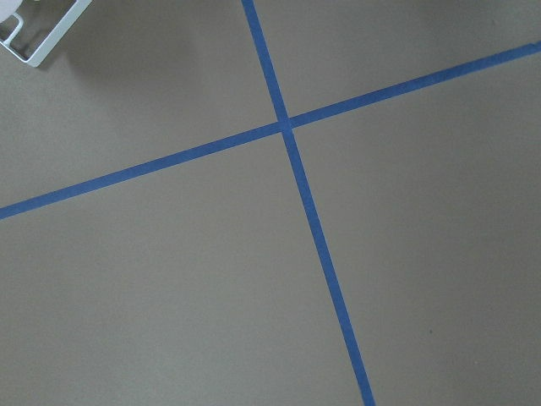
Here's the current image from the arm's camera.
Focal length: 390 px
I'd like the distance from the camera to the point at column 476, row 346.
362 mm
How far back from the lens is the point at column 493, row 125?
354 mm
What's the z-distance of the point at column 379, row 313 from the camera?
363 mm
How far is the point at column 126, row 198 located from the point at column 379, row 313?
257 mm
